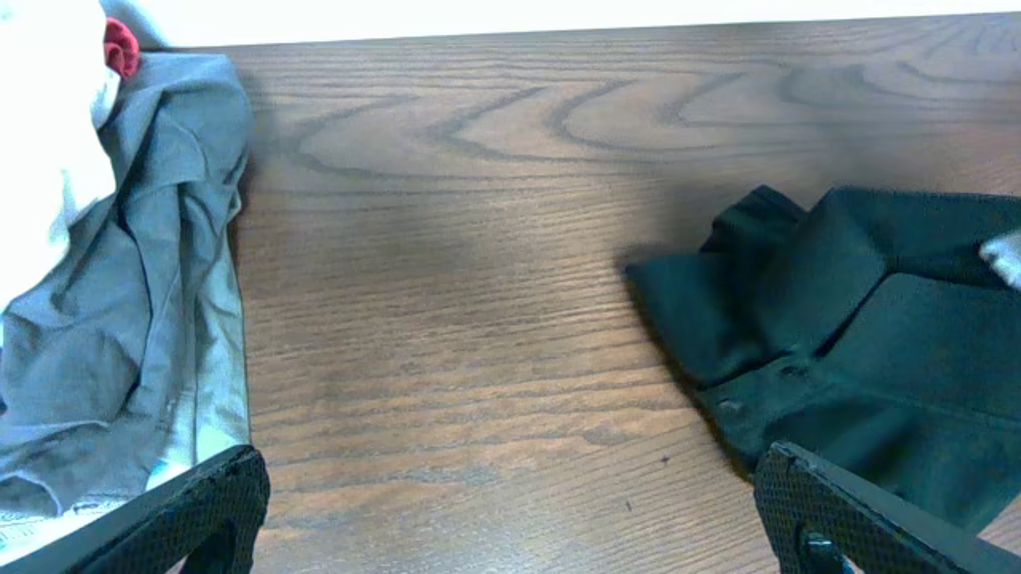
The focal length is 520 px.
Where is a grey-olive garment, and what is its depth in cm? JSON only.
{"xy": [107, 329], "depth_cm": 22.6}
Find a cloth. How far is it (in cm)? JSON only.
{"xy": [835, 319], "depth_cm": 30.5}
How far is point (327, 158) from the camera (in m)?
0.370
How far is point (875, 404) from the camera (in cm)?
31.3
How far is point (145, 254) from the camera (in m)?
0.250
